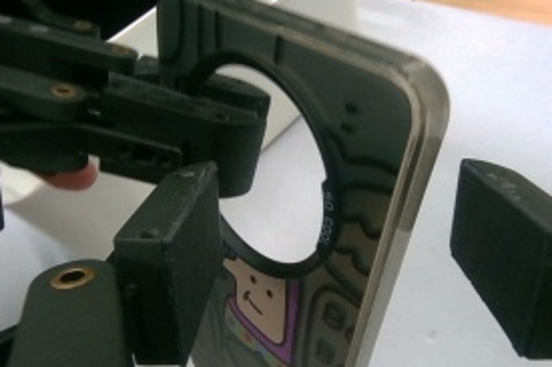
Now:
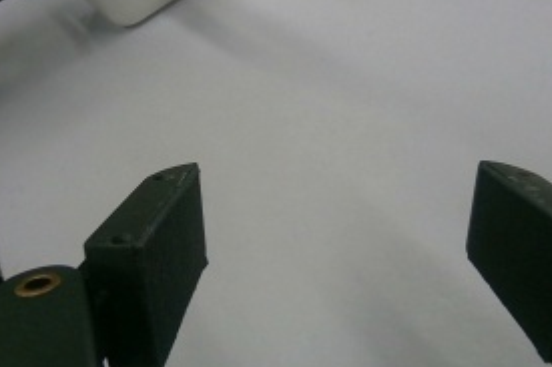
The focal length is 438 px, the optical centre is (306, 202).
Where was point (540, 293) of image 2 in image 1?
on the gripper
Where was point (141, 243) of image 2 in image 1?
on the gripper
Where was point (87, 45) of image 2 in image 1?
hidden
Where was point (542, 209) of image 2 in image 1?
on the gripper
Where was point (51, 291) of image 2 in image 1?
on the gripper
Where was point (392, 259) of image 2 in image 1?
out of view
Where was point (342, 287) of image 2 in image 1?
out of view
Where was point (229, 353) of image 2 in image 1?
out of view
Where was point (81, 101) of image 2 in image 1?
out of view
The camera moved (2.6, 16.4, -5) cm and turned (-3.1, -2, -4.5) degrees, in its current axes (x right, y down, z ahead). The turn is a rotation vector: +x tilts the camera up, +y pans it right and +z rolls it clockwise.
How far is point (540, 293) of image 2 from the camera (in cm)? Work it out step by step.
In image 1: it moves with the camera, so can't triangulate
Depth by eye ≈ 8.1 cm
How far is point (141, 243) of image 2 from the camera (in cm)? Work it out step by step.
In image 1: it moves with the camera, so can't triangulate
Depth by eye ≈ 7.1 cm
